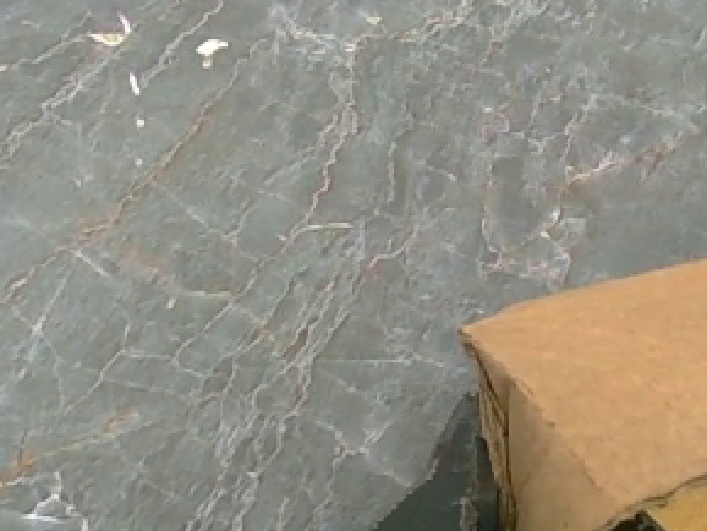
**please estimate depth for the spot at pixel (448, 358)
Measure in inches. Just the number.**
8.5

**Say the depth of the spot at pixel (81, 439). Measure in inches. Just the number.**
7.9

**Tell me by how much the spot at pixel (470, 62) is farther from the camera than the spot at pixel (62, 380). Measure in inches. Just the number.**
2.5

**Find the distance between the spot at pixel (382, 436) and the camera. Measure in inches. Just the number.**
8.0

**Given the spot at pixel (55, 409) and the spot at pixel (294, 192), return the one farther from the camera.**
spot at pixel (294, 192)

**Next, the distance between the spot at pixel (382, 436) and the spot at pixel (470, 62). Measure in inches. Just the number.**
4.7

**Could you work out the distance between the spot at pixel (81, 439) and the spot at pixel (448, 358)? Measure in inches. Just the number.**
3.0

